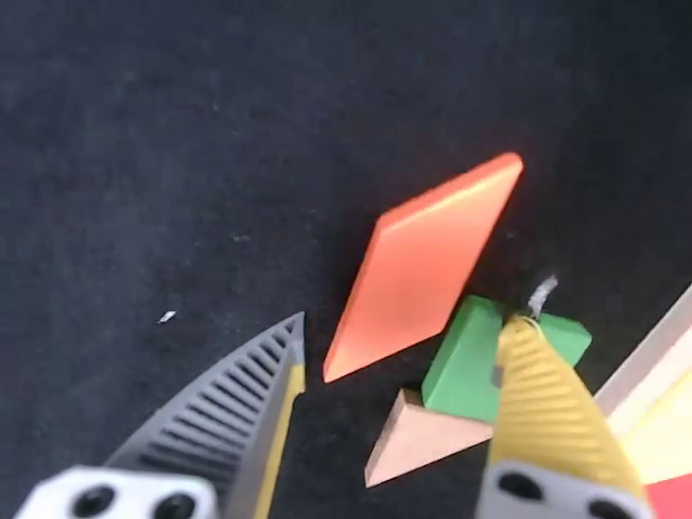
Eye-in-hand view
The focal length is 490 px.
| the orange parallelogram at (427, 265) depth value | 4.7 inches |
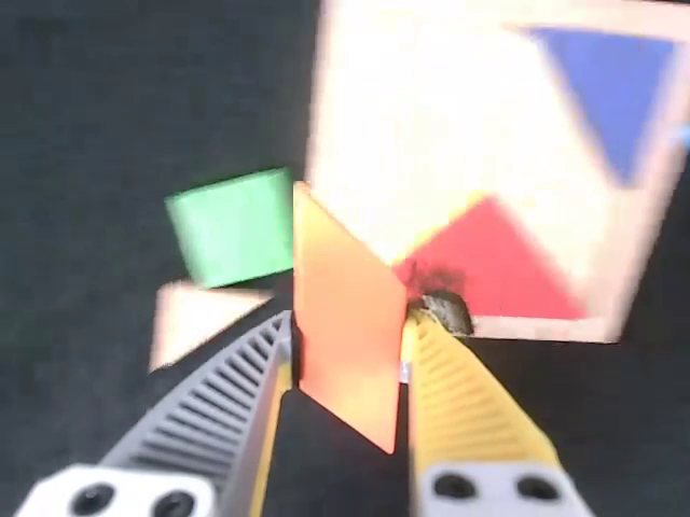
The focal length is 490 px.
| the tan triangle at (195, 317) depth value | 7.2 inches |
